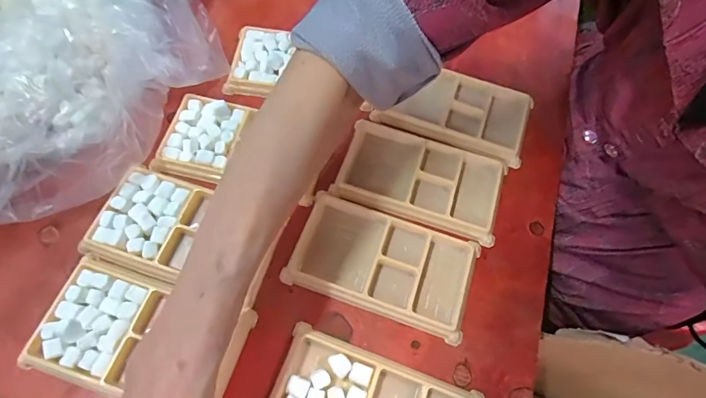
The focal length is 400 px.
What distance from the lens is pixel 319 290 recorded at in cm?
29.8

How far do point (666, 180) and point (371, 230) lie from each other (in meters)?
0.206

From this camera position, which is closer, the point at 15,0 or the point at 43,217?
the point at 43,217

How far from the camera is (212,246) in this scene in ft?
0.707

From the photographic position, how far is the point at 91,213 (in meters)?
0.313

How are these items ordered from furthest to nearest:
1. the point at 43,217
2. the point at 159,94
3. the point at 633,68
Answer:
the point at 159,94 → the point at 43,217 → the point at 633,68

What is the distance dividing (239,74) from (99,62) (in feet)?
0.373

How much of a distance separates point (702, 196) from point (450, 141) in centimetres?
17.4

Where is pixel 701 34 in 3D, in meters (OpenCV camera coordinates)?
(0.160, -0.075, 0.185)

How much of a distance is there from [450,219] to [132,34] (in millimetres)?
290

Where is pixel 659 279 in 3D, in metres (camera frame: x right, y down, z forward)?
(0.267, 0.070, 0.353)

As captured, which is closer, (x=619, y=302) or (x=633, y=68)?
(x=633, y=68)

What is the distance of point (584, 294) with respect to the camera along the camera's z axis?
0.390 meters

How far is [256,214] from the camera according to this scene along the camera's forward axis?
215 mm

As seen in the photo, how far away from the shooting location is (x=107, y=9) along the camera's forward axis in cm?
30.7

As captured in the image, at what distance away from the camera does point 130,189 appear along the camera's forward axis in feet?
1.045

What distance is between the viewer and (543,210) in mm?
343

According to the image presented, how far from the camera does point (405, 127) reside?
0.360 meters

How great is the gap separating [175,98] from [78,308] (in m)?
0.186

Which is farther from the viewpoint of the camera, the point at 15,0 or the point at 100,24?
the point at 15,0

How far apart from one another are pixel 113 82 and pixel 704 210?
443 mm

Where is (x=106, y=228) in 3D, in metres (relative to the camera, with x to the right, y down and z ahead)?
(-0.184, 0.022, 0.302)

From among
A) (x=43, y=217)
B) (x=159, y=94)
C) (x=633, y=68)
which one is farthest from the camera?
(x=159, y=94)
